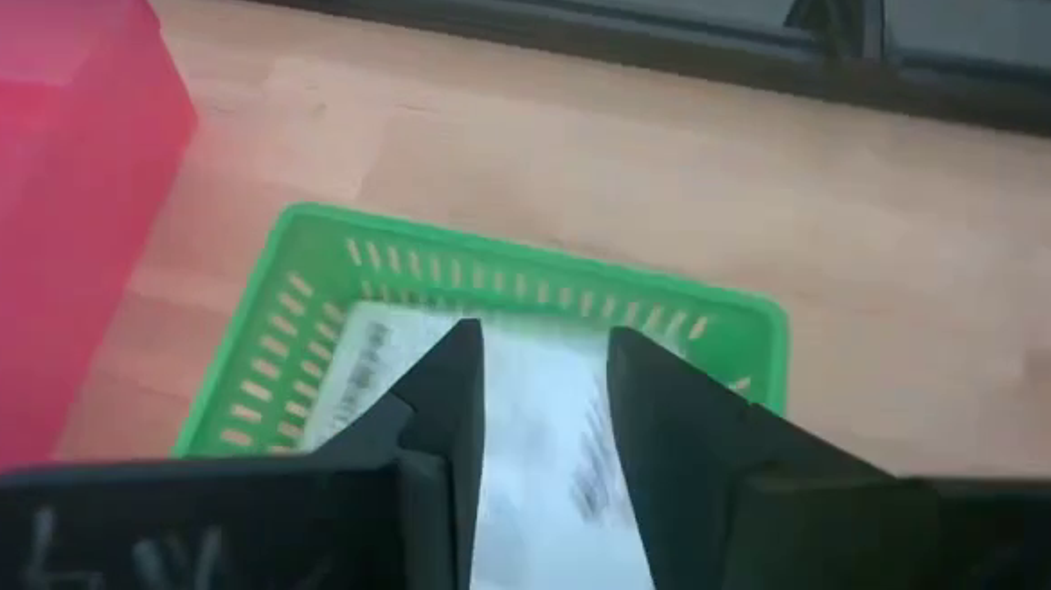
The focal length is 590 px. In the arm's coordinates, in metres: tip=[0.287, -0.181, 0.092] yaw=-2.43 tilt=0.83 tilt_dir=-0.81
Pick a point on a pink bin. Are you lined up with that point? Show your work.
Pink bin: pixel (60, 249)
Where the gripper would land if lowered straight down: (554, 440)
Error right in the image ≈ -0.168 m
Error up in the image ≈ 0.061 m
Image right, in the arm's axes = (cos(yaw), sin(yaw)) = (cos(-2.43), sin(-2.43)) = (-0.757, -0.653)
Image up, in the arm's axes = (-sin(yaw), cos(yaw)) = (0.653, -0.757)
Move = error right × image right + error up × image up = -0.168 × (-0.757, -0.653) + 0.061 × (0.653, -0.757) = (0.167, 0.064) m
New position = tip + move = (0.287, -0.181) + (0.167, 0.064) = (0.454, -0.117) m
Length of the move = √(0.167² + 0.064²) = 0.179 m
Lined up (within 0.02 m)? 0.179 ≥ 0.02, so no
